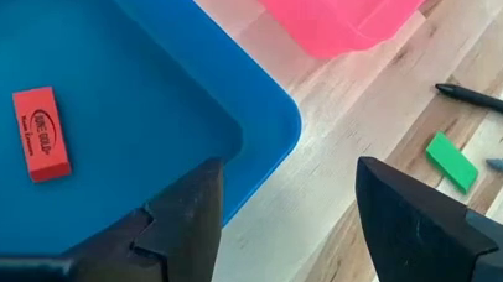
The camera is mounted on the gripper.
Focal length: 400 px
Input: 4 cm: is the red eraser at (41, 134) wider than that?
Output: no
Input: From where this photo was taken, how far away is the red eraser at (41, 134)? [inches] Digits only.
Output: 8.6
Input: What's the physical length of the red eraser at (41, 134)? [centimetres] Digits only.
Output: 5.1
